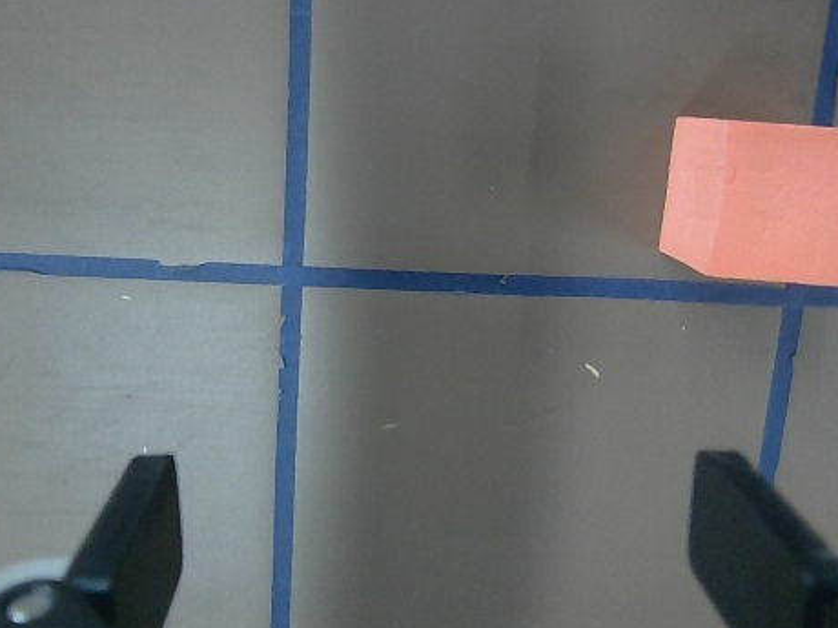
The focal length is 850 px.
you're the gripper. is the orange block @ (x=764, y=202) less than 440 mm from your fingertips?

Yep.

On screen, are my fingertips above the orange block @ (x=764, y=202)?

Nope.

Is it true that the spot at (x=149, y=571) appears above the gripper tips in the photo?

Nope.

